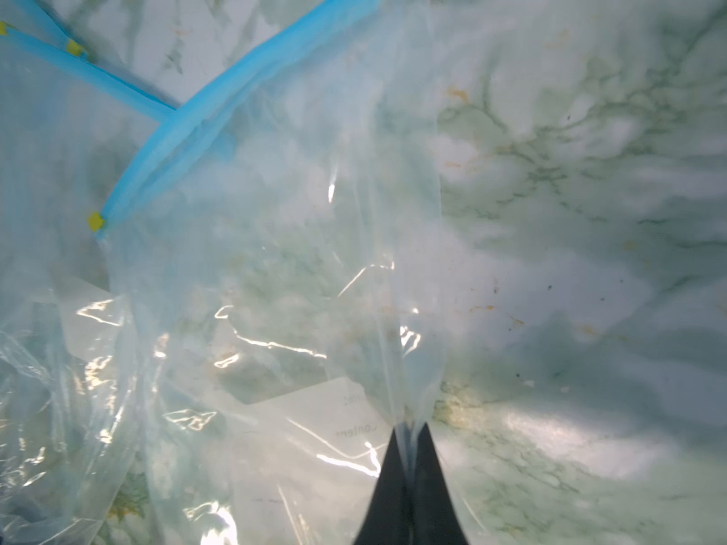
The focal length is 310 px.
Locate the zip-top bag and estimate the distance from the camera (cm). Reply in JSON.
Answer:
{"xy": [275, 264], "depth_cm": 17.3}

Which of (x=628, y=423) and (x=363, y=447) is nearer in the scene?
(x=628, y=423)

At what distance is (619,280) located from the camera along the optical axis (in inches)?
3.92

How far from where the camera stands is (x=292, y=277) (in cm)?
16.8

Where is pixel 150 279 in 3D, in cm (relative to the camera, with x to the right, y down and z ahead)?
(-14.1, 0.4, 22.3)

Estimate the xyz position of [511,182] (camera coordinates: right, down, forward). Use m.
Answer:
(0.060, -0.034, 0.115)

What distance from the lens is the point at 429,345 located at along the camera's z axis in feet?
0.442

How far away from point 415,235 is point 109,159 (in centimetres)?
23.7

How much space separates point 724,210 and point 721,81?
1.54 inches

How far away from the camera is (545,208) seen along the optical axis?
0.110 m

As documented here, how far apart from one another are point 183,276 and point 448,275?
0.169 metres

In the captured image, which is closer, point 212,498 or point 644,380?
point 644,380

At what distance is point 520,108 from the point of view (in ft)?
0.367

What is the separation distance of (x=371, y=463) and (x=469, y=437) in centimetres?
5.2

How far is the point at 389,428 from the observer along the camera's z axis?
0.147 meters

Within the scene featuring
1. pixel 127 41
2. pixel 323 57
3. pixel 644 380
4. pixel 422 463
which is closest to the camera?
pixel 422 463

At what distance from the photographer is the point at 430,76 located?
12.7 centimetres

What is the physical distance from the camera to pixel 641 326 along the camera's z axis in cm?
9.7
